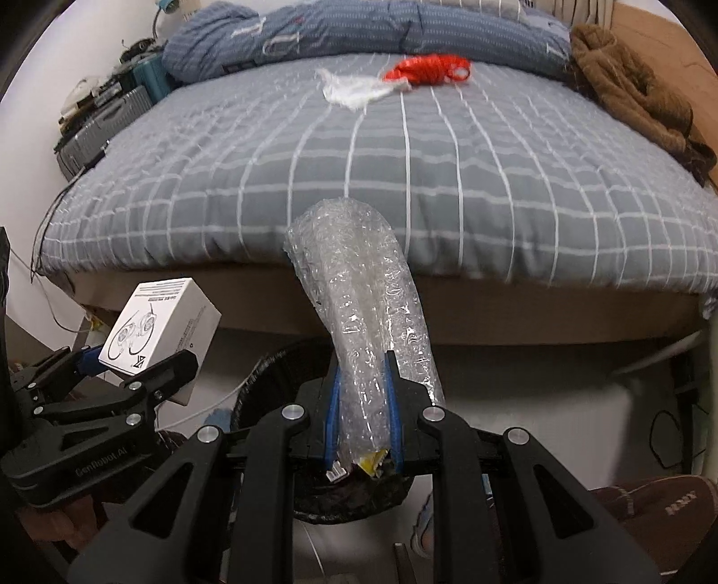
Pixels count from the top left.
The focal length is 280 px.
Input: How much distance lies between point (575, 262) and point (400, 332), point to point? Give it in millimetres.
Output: about 204 mm
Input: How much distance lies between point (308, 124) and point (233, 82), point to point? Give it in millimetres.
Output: about 664 mm
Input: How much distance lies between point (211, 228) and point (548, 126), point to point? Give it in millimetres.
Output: about 472 mm
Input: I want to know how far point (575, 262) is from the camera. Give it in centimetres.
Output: about 20.2 cm
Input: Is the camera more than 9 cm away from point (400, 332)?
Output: yes
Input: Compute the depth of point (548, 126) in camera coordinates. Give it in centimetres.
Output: about 29.6 cm
